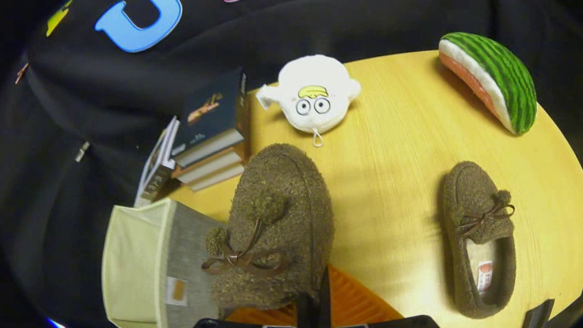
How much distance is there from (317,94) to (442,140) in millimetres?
250

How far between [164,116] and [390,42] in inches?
35.93

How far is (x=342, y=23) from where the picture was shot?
0.570 m

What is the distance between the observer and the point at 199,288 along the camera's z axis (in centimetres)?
23.0

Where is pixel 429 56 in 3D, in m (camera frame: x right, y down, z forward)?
(0.395, -0.379, 0.501)

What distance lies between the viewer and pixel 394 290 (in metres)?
0.222

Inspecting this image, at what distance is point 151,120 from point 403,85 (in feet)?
3.027

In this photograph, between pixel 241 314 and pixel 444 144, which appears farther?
pixel 444 144

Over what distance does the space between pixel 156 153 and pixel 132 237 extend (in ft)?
0.940

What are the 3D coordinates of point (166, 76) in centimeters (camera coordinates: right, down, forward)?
(-45.9, -36.4, 66.0)

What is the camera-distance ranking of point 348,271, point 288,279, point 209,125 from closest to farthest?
point 288,279, point 348,271, point 209,125

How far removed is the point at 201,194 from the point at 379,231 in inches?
15.98

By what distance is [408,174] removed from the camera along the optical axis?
0.326 meters

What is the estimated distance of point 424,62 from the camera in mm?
489

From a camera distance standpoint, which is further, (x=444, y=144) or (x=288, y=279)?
(x=444, y=144)

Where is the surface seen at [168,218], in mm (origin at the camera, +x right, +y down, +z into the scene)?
(-150, 71, 234)

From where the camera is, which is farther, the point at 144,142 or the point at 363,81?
the point at 144,142

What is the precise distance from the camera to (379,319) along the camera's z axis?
0.211 feet

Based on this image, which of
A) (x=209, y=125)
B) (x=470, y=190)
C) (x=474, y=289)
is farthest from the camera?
(x=209, y=125)

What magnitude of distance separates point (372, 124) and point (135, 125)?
937mm

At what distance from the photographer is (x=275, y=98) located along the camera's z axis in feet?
1.443

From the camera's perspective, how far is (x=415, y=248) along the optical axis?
0.816 ft

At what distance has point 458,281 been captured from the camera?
0.526 feet
